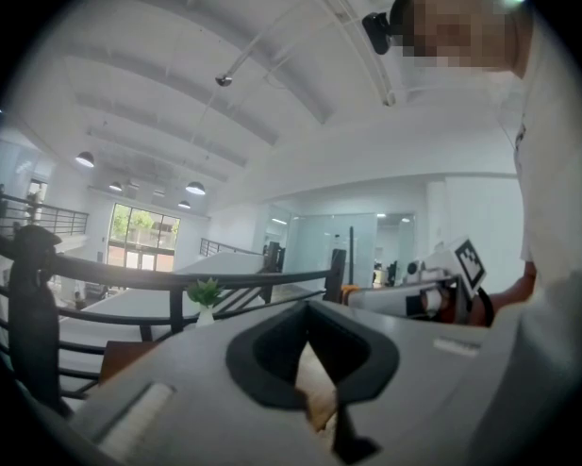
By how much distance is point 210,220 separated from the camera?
6.371 meters

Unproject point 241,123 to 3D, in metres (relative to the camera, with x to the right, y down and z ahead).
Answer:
(-1.172, -2.491, 2.708)

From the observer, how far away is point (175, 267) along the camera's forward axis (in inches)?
224.33

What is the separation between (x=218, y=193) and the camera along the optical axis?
18.566 feet

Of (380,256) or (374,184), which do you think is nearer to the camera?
(374,184)

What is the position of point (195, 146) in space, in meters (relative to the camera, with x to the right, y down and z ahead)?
(-2.826, -2.510, 3.424)

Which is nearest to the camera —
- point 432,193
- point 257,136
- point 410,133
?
point 410,133

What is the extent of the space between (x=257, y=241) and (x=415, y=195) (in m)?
4.324

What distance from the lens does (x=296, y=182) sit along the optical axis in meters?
2.574

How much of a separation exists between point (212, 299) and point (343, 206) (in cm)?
410.9

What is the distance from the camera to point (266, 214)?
4093 mm

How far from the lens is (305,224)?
498.2cm

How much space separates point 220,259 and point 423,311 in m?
2.492

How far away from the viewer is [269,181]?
3230 millimetres

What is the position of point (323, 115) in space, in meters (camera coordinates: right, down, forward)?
(0.597, -2.327, 2.300)

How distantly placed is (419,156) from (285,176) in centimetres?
234.0

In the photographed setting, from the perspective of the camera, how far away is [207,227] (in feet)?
21.112

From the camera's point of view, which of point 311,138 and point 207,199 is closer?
point 311,138

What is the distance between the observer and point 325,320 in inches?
3.20

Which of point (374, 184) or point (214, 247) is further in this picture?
point (214, 247)

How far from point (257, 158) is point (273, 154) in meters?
0.809

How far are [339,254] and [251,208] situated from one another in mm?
3037

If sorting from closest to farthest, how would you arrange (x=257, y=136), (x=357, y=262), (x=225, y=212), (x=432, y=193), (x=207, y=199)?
(x=432, y=193) < (x=257, y=136) < (x=357, y=262) < (x=225, y=212) < (x=207, y=199)
